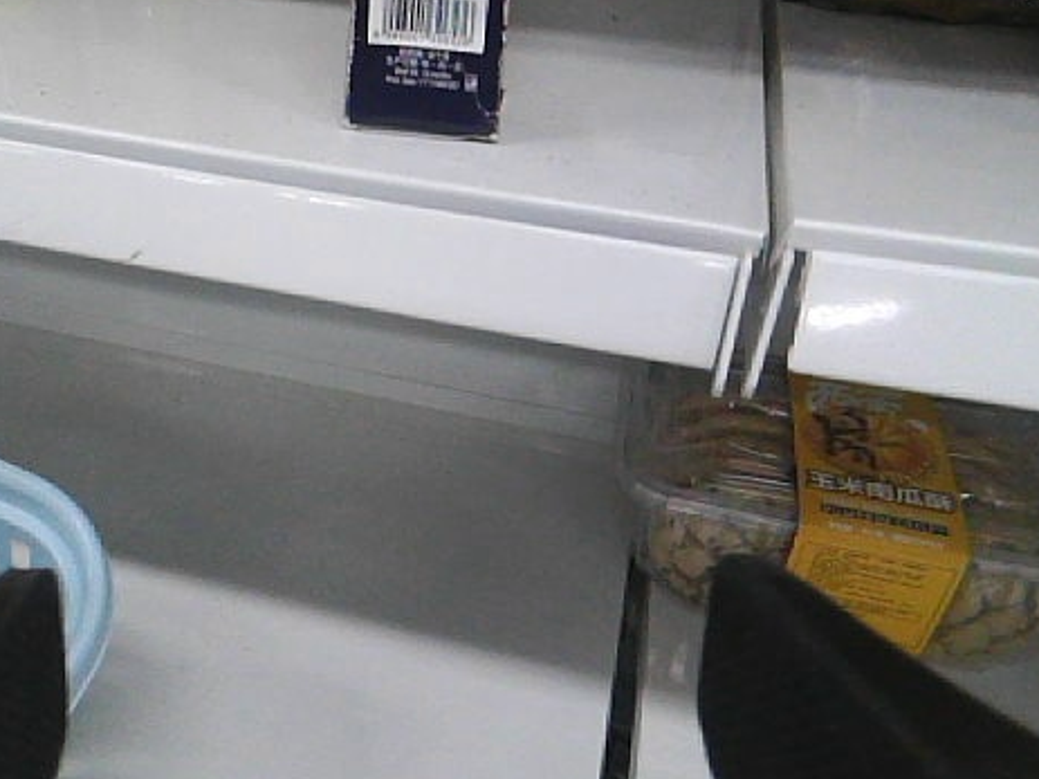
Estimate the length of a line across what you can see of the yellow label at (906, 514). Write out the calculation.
True size ~ 7.5 cm
Opposite edges: (800, 513), (964, 515)
Size in pixels = sqrt((964 - 800)**2 + (515 - 513)**2) = 164 px
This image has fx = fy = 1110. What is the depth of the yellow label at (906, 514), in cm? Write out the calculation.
Depth = focal length * true size / size in pixels = 1110 * 7.5 / 164 = 50.8 cm
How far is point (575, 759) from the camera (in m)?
0.507
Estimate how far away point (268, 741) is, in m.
0.508
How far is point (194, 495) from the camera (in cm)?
65.5
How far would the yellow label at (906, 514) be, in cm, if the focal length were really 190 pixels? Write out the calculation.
Depth = focal length * true size / size in pixels = 190 * 7.5 / 164 = 8.7 cm
